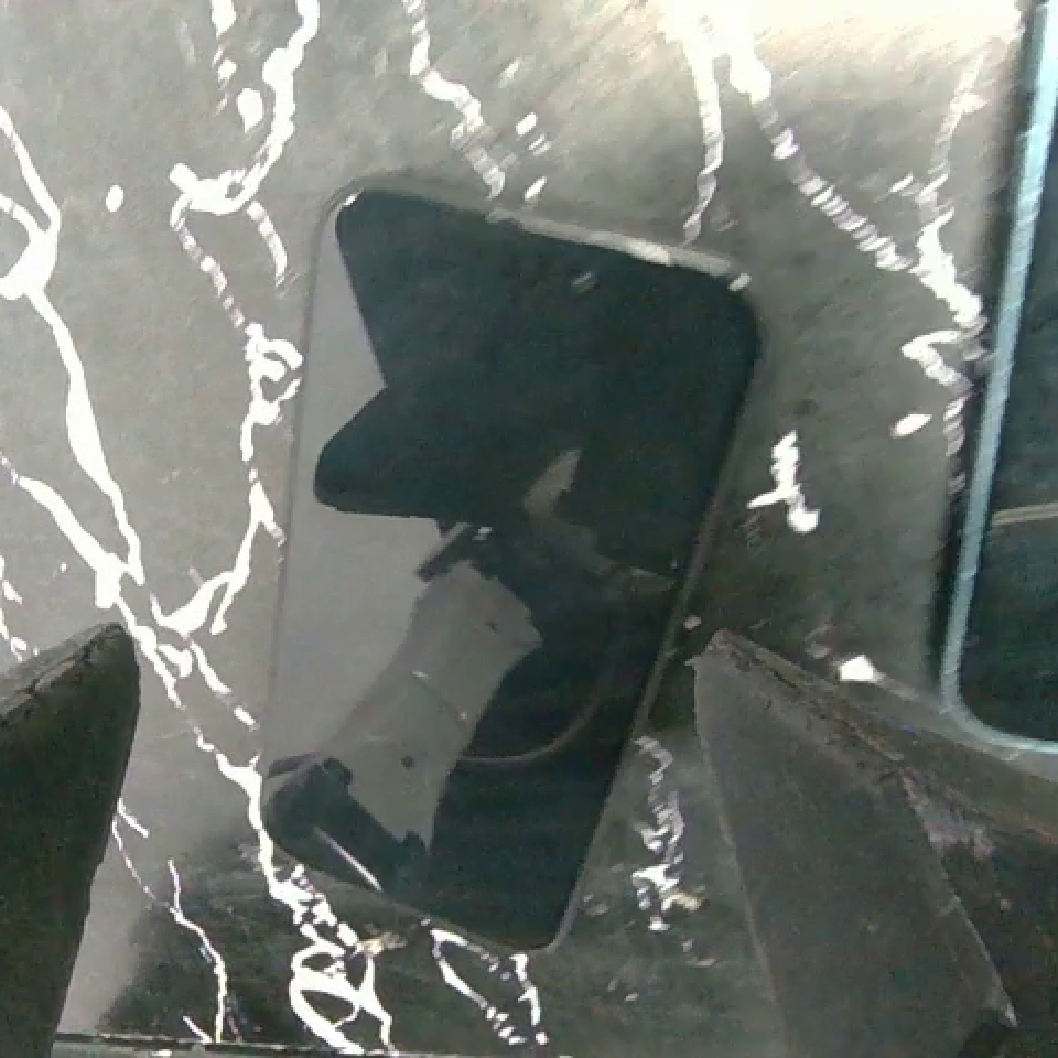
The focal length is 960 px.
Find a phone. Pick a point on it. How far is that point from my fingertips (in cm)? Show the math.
Where the fingertips would meet: at (412, 652), depth ≈ 14.9 cm
Phone: at (532, 347), depth ≈ 15.3 cm
Ahead = object depth - fingertip depth = 15.3 - 14.9 = 0.4 cm
Right of the fingertips ≈ 1.9 cm
Down from the fingertips ≈ -4.8 cm
Straight-line distance = √(ahead² + right² + down²) = √(0.4² + 1.9² + (-4.8)²) = 5.2 cm
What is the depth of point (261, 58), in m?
0.149
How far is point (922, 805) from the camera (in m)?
0.083
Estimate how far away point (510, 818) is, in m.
0.192
